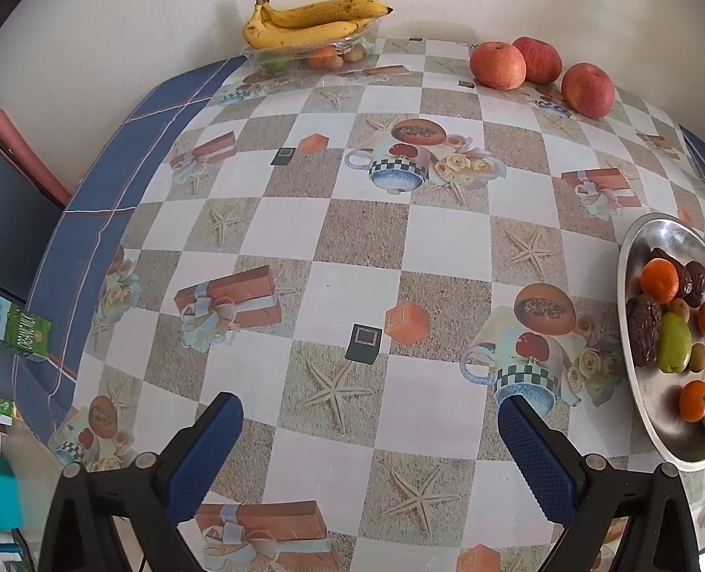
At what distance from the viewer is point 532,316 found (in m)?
0.20

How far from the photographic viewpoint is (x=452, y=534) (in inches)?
5.63

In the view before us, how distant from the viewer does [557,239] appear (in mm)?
219

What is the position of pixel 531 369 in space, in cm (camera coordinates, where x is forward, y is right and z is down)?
(18.2, 12.4, 5.7)

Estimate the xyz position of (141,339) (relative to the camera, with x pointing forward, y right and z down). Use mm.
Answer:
(234, -197, 46)

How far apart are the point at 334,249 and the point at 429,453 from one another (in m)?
0.17

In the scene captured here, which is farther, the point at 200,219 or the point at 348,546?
the point at 200,219

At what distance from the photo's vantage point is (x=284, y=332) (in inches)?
8.58

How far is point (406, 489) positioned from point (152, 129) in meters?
0.60

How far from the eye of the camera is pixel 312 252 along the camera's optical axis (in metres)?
0.24

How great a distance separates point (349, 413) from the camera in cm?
19.0

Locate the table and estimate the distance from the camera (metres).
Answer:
[363,232], 0.244 metres

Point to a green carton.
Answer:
(19,332)

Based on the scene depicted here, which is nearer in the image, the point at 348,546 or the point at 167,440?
the point at 348,546

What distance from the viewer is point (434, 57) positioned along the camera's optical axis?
36.2cm

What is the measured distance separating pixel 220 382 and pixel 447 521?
0.19 meters

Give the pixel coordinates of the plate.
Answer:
[664, 423]

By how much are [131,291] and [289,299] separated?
183mm

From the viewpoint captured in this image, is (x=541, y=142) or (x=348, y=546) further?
(x=541, y=142)

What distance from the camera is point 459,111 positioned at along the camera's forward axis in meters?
0.29
